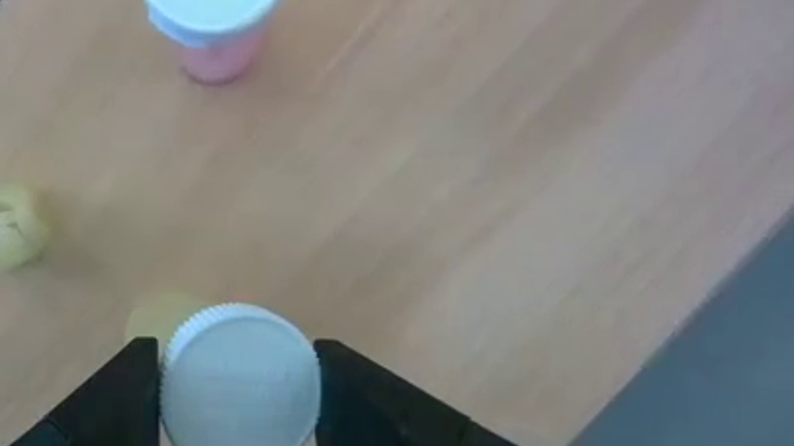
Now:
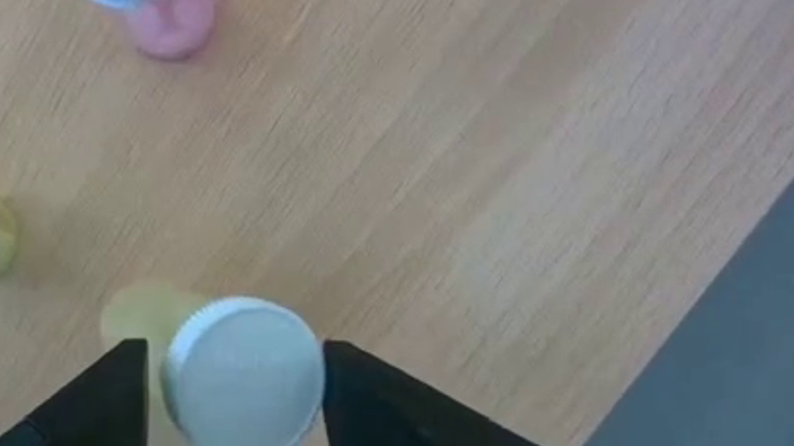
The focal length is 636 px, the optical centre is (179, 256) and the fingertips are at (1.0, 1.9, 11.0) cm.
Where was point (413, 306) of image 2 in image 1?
[412, 325]
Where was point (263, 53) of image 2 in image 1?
[298, 86]
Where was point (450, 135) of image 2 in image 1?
[463, 174]
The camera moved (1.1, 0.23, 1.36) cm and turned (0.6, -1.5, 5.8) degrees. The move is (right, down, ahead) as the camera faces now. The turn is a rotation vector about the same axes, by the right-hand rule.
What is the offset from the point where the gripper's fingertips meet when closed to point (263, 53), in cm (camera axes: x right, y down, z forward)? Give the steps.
In image 1: (298, 86)
Lens distortion: small
Without the rotation = (298, 86) rotated by (-0.6, 1.5, -5.8) degrees = (297, 80)
Parallax in x = 297 - 263 = 34 px
Pixels from centre = 297 - 179 = 118 px
Depth = (focal length × move right - pixels from centre × move ahead) / parallax = (636 × 1.1 - 118 × 1.36) / 34 = (699.6 - 160.48) / 34 = 539.12 / 34 = 15.9 cm
Right of the camera = (x - centre x) × depth / focal length = (263 - 179) × 15.9 / 636 = 2.1 cm
Down from the camera = (y - centre y) × depth / focal length = (53 - 256) × 15.9 / 636 = -5.1 cm
Offset = (right, down, depth) - fingertips = (2.1, -5.1, 15.9) - (1.0, 1.9, 11.0) = (1.1, -7.0, 4.9) cm
Would the fingertips close on that exact spot? no
